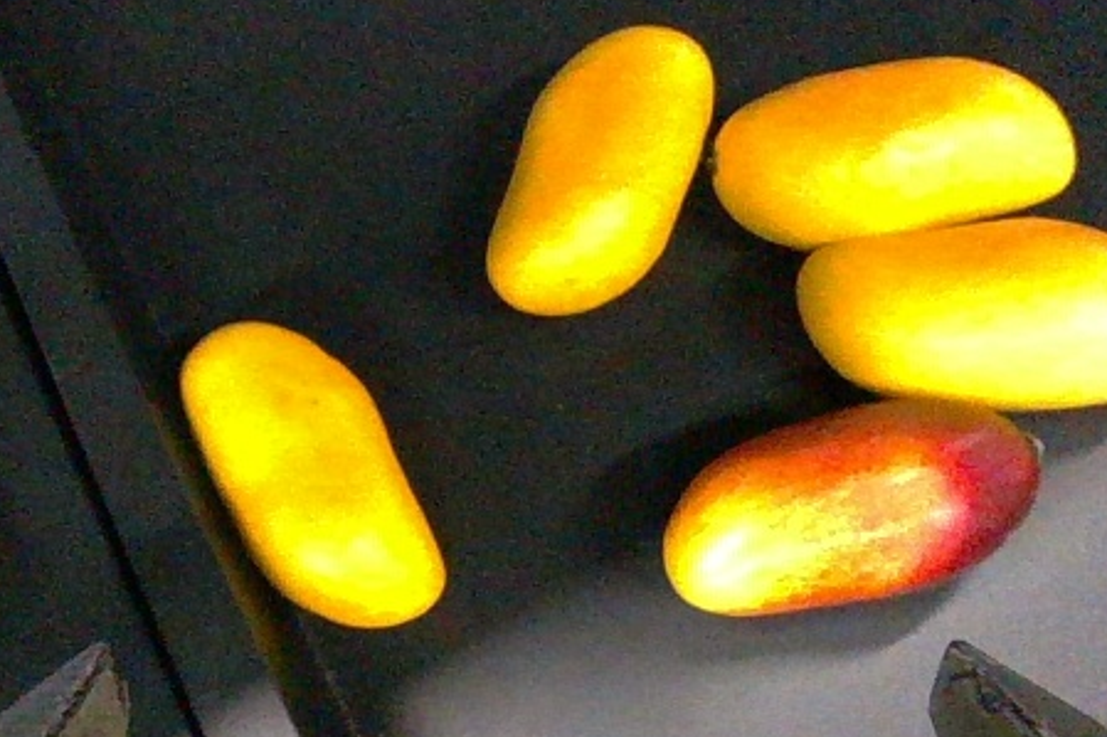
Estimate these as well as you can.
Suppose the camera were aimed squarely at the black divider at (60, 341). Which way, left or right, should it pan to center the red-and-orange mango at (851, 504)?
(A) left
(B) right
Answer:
B
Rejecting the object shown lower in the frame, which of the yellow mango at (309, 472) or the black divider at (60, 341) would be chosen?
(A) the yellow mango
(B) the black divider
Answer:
B
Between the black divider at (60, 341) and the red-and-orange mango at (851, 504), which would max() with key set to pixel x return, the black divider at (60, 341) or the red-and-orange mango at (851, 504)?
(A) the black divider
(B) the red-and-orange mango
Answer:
B
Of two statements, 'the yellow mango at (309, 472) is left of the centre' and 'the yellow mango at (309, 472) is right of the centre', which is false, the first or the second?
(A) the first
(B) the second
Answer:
B
